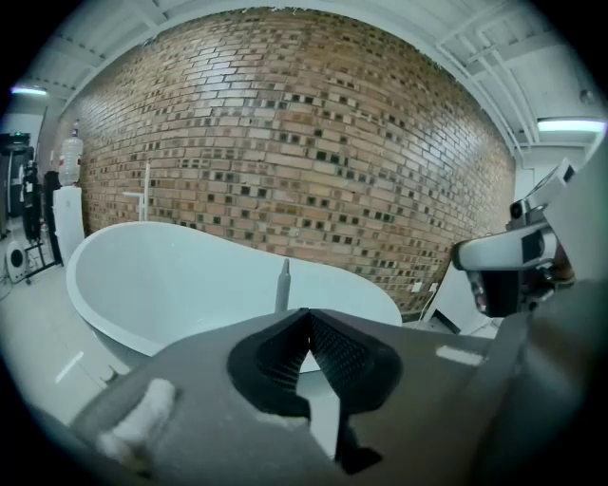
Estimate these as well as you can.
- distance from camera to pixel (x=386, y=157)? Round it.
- 70 centimetres
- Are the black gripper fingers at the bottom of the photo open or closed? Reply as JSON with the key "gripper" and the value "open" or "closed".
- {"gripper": "closed"}
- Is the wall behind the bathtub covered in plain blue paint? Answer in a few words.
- No, it's brick.
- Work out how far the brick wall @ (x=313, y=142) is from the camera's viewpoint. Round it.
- 65 centimetres
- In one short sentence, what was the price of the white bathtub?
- The photo can't show what the bathtub cost.
